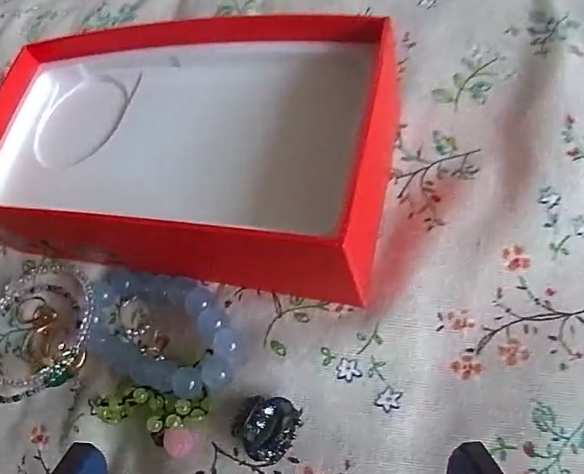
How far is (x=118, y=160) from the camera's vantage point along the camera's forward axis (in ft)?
0.668

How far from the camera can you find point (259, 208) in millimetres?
172

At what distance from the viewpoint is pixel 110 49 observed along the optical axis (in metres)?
0.221

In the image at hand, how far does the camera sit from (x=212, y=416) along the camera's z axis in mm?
183

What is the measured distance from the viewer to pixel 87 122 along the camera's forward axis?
220 mm

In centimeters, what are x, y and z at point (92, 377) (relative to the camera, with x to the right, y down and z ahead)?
(-8.7, 5.9, 20.6)

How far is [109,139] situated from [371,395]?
151mm

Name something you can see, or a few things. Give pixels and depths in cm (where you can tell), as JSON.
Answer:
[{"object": "dark brooch", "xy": [266, 418], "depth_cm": 16.9}, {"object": "open red box", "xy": [205, 249], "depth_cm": 17.0}, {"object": "blue bead bracelet", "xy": [196, 372]}]

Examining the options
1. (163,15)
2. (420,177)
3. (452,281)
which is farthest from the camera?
(163,15)

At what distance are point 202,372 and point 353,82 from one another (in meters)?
0.120

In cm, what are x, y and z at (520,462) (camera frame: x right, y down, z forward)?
(8.2, 7.7, 15.7)

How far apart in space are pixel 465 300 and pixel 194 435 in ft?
0.374

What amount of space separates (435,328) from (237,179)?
3.52 inches

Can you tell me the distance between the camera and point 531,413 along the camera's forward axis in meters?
0.163

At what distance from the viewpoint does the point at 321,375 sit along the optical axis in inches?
7.18

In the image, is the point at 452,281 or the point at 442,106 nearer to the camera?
the point at 452,281

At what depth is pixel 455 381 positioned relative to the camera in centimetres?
17.5

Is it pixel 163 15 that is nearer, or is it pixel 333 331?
pixel 333 331
